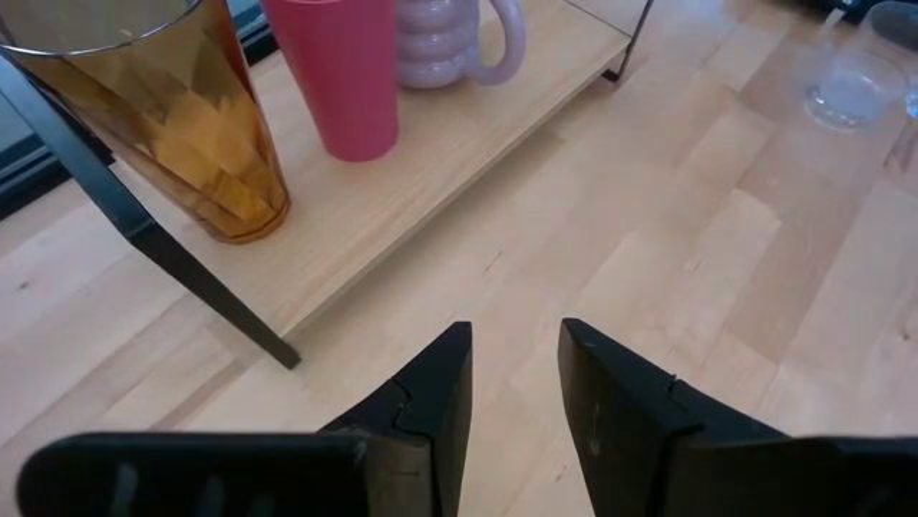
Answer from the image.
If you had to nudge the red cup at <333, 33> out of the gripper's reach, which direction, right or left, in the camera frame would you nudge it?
Left.

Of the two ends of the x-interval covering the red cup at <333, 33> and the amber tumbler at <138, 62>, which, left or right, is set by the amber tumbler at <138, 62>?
Left.

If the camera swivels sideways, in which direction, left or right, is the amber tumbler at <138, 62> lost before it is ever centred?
Right.

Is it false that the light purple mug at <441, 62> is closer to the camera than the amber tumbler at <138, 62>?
Yes.

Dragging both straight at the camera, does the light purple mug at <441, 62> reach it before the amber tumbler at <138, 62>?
No.

